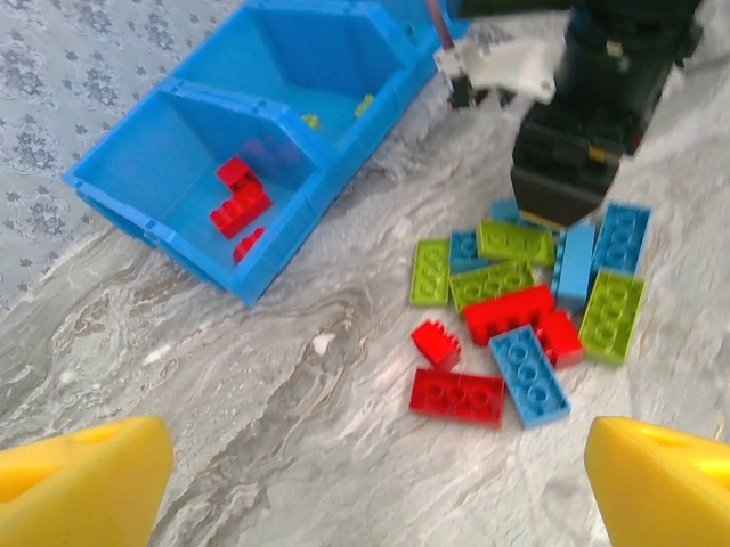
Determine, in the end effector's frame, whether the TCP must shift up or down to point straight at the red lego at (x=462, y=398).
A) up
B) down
B

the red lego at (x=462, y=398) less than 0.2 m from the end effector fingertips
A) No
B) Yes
A

